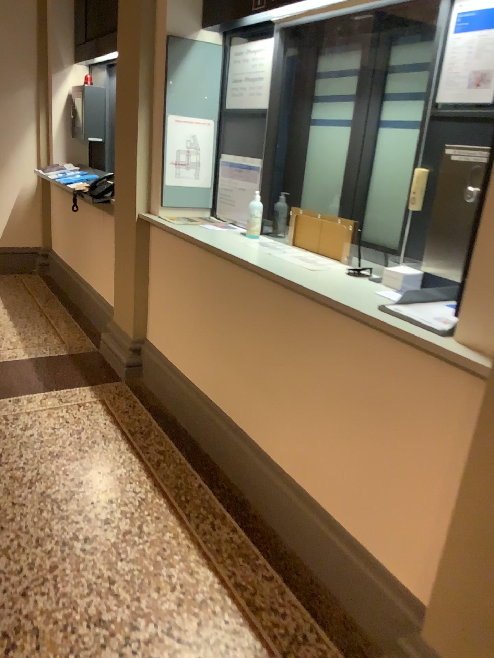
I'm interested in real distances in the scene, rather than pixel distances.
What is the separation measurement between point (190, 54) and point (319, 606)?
256 centimetres

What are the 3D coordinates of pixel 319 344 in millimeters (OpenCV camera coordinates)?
(249, 77, 1853)

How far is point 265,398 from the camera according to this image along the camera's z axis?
218 centimetres

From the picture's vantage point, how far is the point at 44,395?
119 inches

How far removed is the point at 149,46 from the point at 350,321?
6.74ft

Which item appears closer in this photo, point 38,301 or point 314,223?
point 314,223

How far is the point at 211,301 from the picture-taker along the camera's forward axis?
8.28ft

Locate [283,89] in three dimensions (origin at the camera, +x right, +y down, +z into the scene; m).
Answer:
(0.18, -1.13, 2.64)

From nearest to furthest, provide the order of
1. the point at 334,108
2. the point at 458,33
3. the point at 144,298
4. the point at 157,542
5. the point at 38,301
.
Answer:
the point at 458,33 → the point at 157,542 → the point at 334,108 → the point at 144,298 → the point at 38,301

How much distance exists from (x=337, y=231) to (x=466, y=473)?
123 centimetres

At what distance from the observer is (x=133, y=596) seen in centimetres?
175

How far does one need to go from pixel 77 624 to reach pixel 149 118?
238 centimetres

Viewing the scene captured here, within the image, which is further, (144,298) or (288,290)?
(144,298)

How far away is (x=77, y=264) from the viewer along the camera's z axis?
4.72 meters

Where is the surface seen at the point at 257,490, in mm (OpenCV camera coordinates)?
(46, 684, 2197)

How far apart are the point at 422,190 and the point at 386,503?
3.31 feet

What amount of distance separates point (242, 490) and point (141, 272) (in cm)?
146

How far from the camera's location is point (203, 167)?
2.99 m

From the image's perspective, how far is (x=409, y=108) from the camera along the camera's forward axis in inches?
81.7

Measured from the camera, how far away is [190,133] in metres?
2.91

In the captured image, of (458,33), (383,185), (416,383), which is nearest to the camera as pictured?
(416,383)

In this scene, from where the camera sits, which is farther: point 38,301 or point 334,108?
point 38,301

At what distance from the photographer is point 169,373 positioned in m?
2.97
